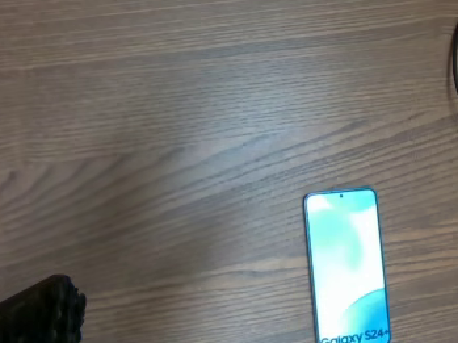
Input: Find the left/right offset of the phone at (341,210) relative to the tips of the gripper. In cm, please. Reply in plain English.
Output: The left-right offset of the phone at (341,210) with respect to the end effector is 5.5cm right.
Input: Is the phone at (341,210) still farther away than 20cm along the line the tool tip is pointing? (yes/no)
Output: yes
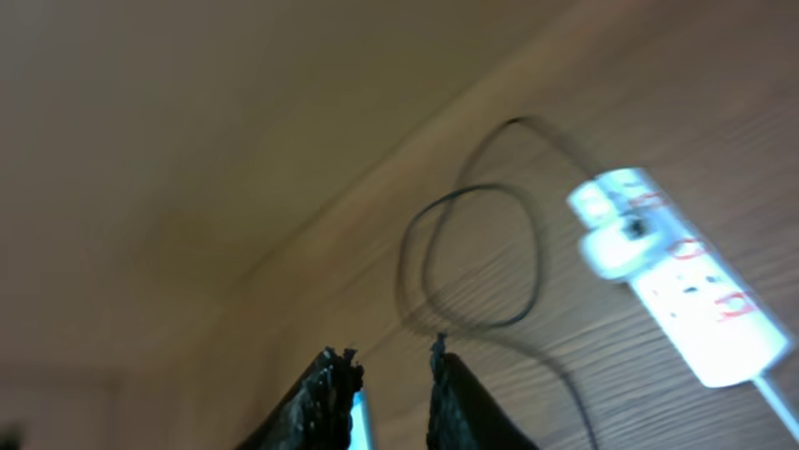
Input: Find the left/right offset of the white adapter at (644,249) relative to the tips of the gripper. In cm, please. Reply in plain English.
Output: The left-right offset of the white adapter at (644,249) with respect to the end effector is 20.7cm right.
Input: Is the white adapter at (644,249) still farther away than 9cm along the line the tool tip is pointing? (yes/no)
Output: yes
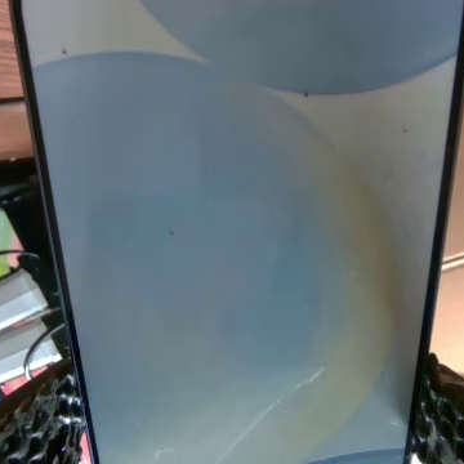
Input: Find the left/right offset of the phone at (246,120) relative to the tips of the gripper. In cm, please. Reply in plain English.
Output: The left-right offset of the phone at (246,120) with respect to the end effector is 0.1cm left.
